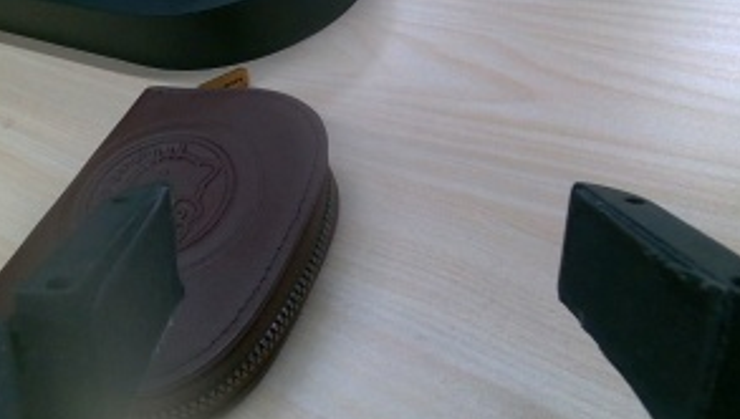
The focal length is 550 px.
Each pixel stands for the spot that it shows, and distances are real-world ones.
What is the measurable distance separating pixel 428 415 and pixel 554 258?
2.31 inches

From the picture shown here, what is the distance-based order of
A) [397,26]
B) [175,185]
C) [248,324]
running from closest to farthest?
1. [248,324]
2. [175,185]
3. [397,26]

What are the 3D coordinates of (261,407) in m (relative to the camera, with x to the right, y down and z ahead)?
(-0.030, 0.053, 0.149)

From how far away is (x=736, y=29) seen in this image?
0.698 ft

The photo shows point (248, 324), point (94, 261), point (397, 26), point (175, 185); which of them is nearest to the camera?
point (94, 261)

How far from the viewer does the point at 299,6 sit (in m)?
0.228

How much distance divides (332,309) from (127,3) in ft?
0.692

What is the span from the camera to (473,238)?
0.173 m

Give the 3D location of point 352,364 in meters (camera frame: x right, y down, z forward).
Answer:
(-0.005, 0.042, 0.154)

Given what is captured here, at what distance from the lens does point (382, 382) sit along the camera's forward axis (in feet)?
0.493

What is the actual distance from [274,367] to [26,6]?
0.218 m

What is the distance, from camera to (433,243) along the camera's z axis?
174 millimetres

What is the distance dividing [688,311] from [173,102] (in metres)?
0.166

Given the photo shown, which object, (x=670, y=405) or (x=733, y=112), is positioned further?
(x=733, y=112)

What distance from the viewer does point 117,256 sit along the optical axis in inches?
2.74

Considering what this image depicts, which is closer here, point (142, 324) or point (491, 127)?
point (142, 324)

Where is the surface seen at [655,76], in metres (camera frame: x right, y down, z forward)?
(0.102, -0.048, 0.204)

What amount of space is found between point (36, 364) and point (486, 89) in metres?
0.181

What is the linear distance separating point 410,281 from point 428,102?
7.6cm

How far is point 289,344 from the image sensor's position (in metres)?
0.159

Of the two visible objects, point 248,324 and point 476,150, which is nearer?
point 248,324

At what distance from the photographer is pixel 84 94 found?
0.235 meters

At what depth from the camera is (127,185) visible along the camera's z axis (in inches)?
6.46
